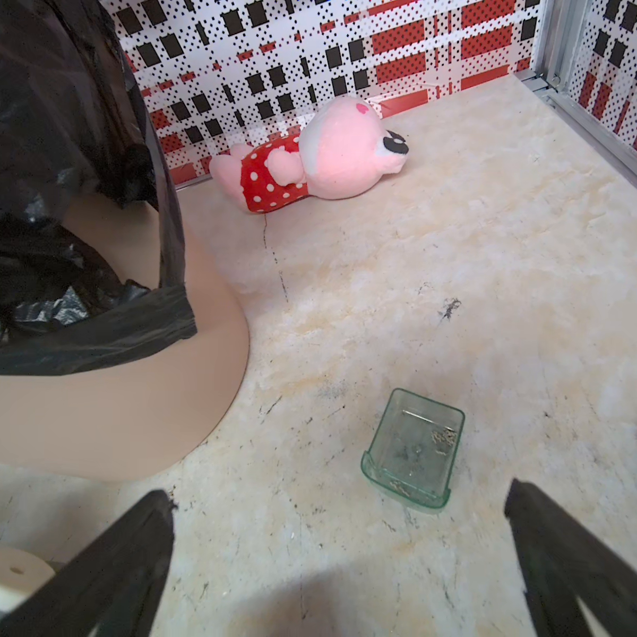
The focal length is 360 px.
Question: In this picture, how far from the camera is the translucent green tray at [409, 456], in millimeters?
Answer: 257

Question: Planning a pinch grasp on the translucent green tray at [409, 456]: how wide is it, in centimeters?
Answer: 5.8

